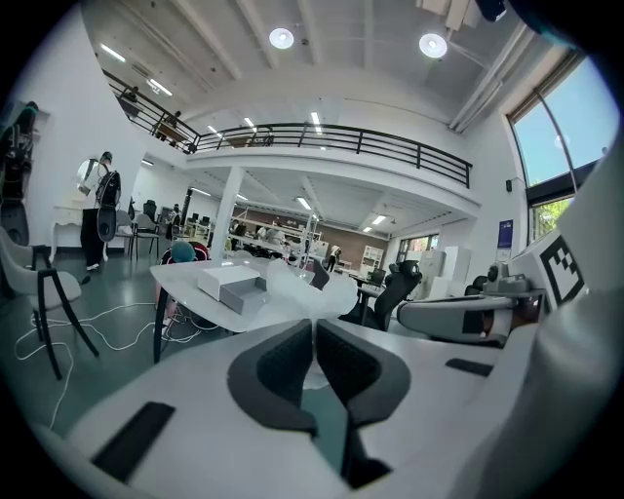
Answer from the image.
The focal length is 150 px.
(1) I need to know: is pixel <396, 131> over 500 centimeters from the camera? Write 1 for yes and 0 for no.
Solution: 0
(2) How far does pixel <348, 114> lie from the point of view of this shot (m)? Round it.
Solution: 2.76
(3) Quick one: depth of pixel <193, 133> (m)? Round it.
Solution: 3.28
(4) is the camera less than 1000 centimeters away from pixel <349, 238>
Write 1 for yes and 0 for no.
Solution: 1
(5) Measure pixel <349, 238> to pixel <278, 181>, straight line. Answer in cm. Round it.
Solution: 387
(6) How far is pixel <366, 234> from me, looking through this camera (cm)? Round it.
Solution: 637
